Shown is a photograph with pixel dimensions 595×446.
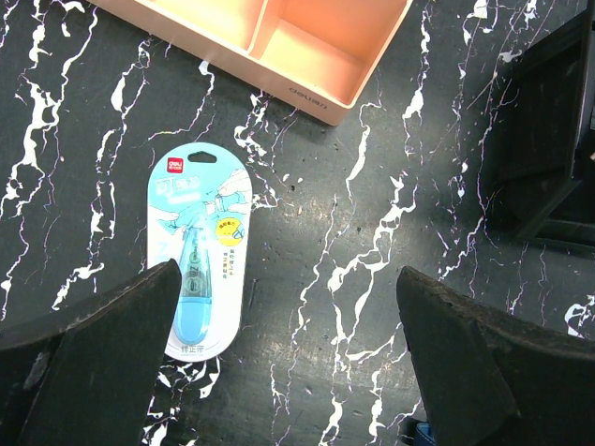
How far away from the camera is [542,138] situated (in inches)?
11.21

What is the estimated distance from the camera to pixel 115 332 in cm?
9.6

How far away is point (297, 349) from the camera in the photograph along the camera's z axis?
11.50 inches

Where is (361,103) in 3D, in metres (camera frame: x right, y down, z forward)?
(0.053, -0.100, 0.309)

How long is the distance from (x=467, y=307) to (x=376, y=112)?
0.242 m

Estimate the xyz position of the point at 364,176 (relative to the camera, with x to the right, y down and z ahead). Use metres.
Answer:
(0.055, -0.038, 0.306)

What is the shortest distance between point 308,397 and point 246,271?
4.44 inches

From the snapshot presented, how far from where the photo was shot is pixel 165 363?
0.279m

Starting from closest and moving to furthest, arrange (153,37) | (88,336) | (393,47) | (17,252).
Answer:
1. (88,336)
2. (17,252)
3. (153,37)
4. (393,47)

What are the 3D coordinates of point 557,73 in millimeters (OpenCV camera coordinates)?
(196, -112, 277)

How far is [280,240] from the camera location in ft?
0.968

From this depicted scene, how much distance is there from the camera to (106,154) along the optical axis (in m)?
0.282

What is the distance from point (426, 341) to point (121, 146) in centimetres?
26.4

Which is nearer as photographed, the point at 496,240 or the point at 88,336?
the point at 88,336

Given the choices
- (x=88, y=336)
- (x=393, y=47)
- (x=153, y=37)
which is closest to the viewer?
(x=88, y=336)

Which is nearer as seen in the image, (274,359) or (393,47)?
(274,359)

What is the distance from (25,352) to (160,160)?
240 millimetres

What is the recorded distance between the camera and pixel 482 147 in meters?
0.320

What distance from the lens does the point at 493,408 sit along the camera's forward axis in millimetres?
78

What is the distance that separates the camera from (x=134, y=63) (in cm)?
28.8

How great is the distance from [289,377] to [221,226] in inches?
5.16

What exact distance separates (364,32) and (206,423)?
0.319m
